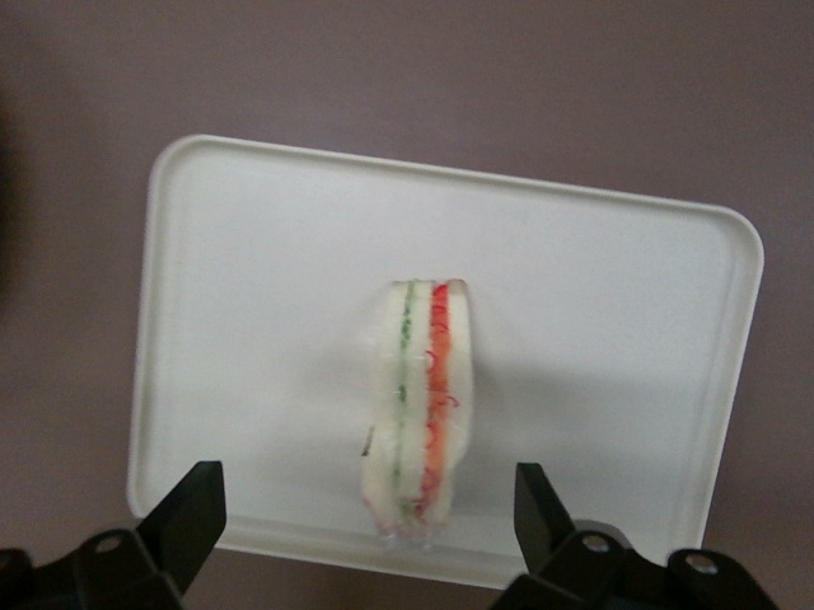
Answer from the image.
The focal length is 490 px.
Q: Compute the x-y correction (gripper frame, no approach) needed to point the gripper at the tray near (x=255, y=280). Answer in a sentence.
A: The in-plane displacement from the gripper axis to the tray near (x=255, y=280) amounts to 8.5 cm to the left and 4.7 cm up.
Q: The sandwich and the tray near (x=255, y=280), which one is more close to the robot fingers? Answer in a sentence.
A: Between the sandwich and the tray, the end effector is closest to the sandwich.
